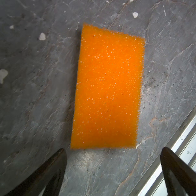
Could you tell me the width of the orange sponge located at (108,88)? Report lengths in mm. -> 68 millimetres
